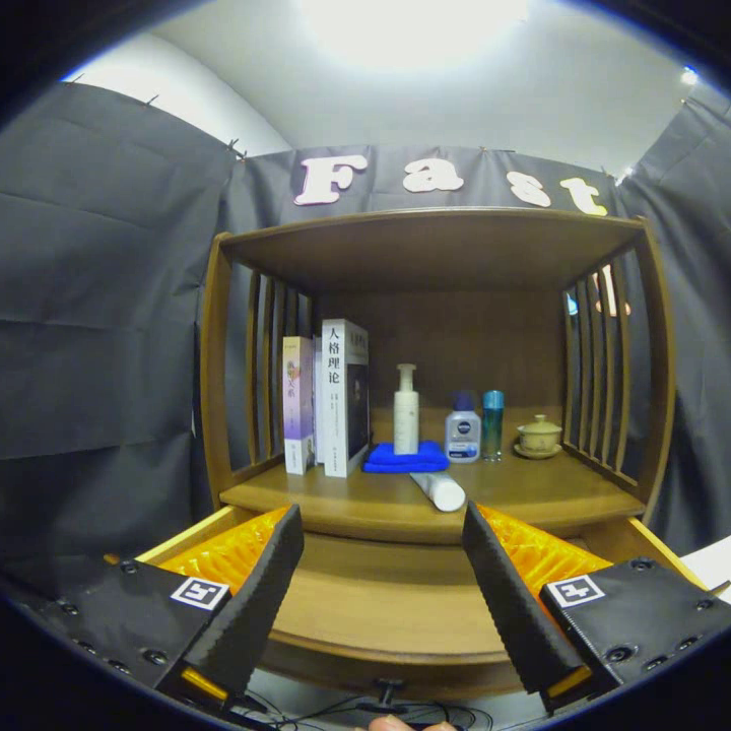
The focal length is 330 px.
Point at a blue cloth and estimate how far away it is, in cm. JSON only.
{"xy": [391, 463], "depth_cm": 50.3}
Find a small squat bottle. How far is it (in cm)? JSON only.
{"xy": [463, 429], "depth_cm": 53.9}
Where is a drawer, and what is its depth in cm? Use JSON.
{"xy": [382, 617], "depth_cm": 26.6}
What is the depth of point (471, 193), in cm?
107.8
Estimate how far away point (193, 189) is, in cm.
89.4
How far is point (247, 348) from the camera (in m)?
0.47
